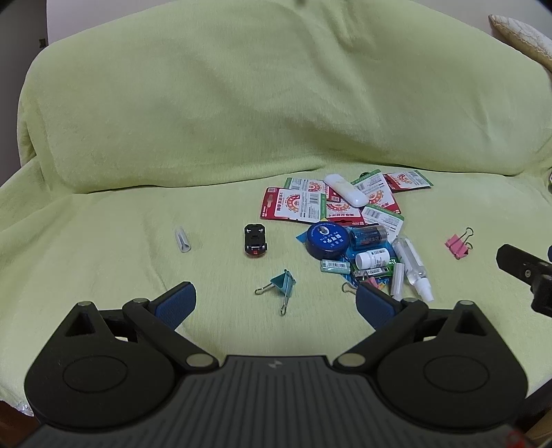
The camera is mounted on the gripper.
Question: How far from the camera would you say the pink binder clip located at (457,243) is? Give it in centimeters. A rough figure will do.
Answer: It's about 35 centimeters away.

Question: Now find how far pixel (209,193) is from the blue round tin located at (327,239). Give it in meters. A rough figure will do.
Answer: It's about 0.27 meters.

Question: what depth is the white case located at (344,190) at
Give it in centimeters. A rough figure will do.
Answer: Somewhere near 48 centimeters.

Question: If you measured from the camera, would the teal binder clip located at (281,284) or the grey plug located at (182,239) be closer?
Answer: It looks like the teal binder clip is nearer.

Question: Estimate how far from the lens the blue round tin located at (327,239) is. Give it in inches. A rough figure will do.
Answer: 14 inches from the camera.

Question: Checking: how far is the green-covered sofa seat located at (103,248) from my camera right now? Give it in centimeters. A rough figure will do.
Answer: Maybe 39 centimeters.

